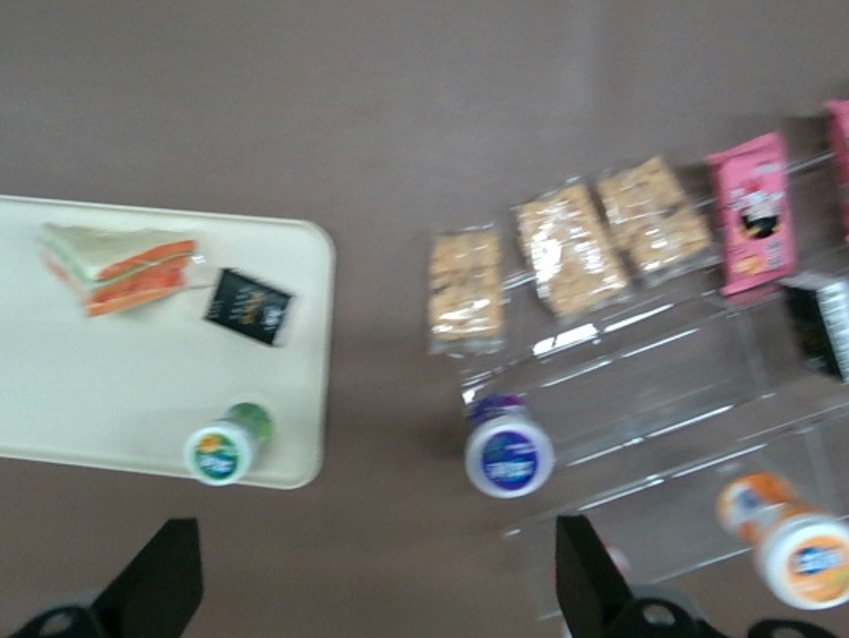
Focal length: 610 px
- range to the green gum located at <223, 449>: 20.6 inches
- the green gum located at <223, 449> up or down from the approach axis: down
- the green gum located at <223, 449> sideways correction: left: 6.4 inches
